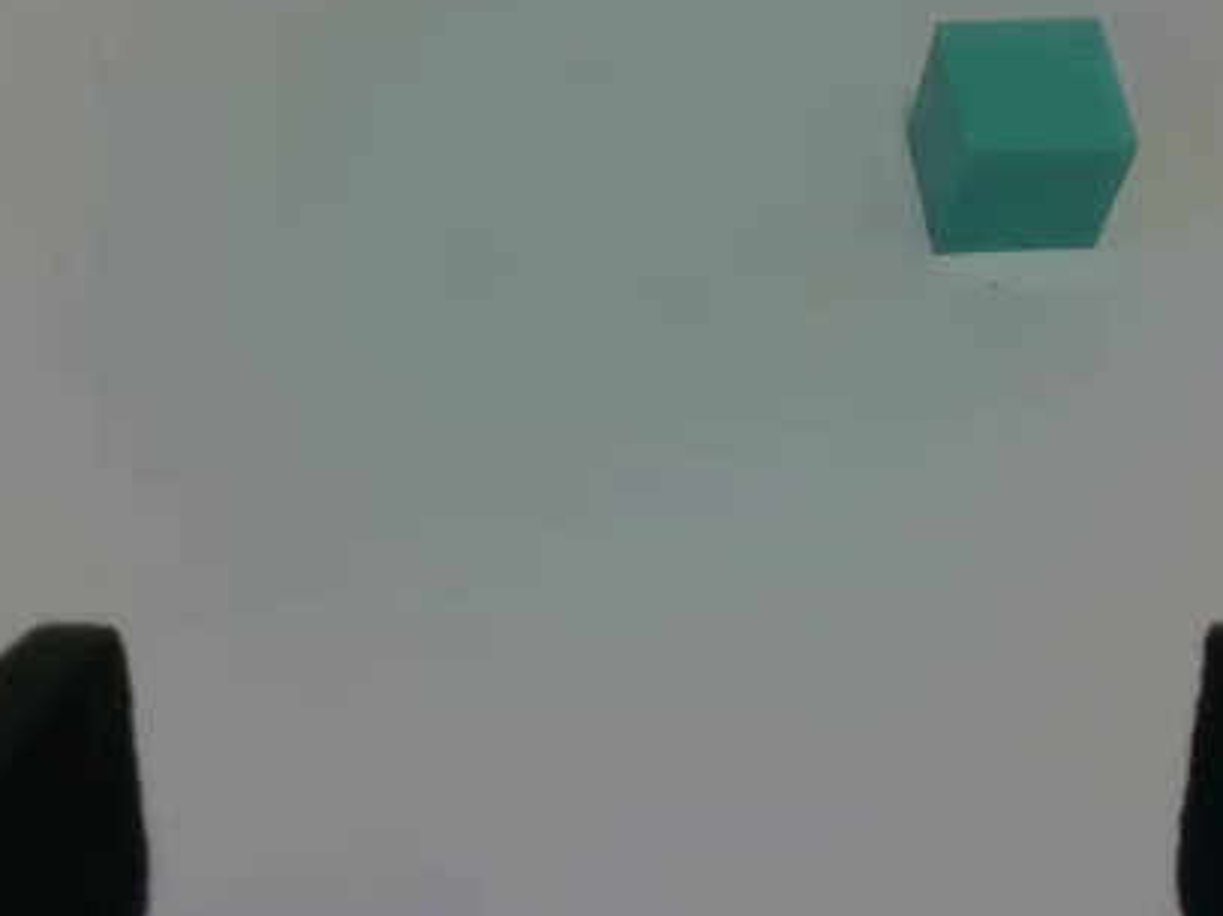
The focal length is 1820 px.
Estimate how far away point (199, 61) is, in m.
0.458
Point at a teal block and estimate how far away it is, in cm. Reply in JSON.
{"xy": [1026, 136], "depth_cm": 40.9}
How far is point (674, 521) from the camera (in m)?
0.385
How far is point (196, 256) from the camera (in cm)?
42.0
